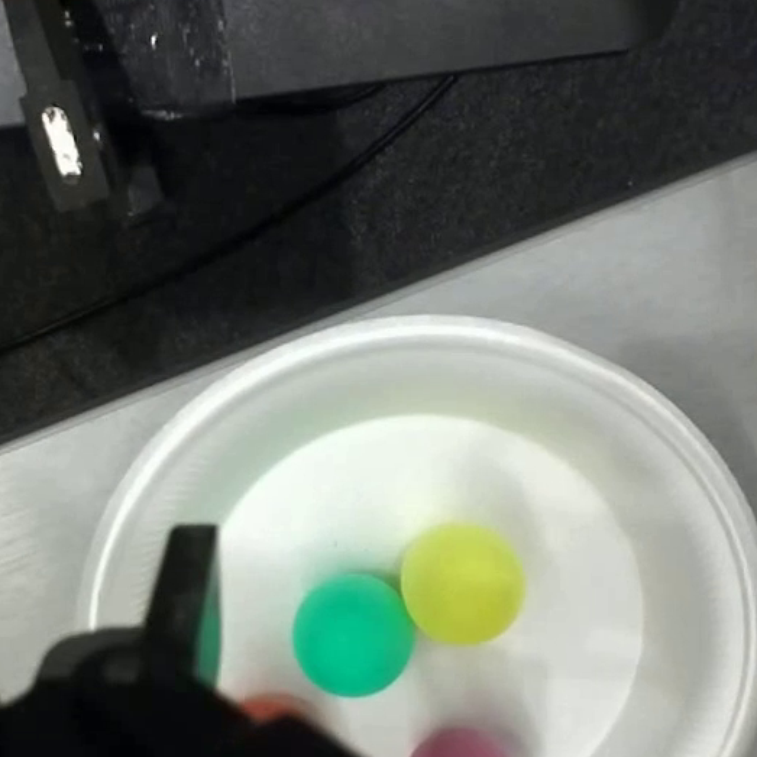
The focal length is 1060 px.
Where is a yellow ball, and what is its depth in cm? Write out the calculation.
Position in the image: (461, 568)
Edges: (401, 583), (524, 583)
Size in pixels = 524 − 401 = 123 px
Real size ≈ 3.9 cm
Distance = focal length × real size ÷ size in pixels = 1060 × 3.9 ÷ 123 = 33.6 cm
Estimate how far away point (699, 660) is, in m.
0.36
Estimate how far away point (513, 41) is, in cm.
31.8
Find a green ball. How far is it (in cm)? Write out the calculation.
Position in the image: (352, 628)
Edges: (327, 580), (375, 690)
Size in pixels = √((375 − 327)² + (690 − 580)²) = 120 px
Real size ≈ 3.8 cm
Distance = focal length × real size ÷ size in pixels = 1060 × 3.8 ÷ 120 = 33.6 cm
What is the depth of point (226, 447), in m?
0.34
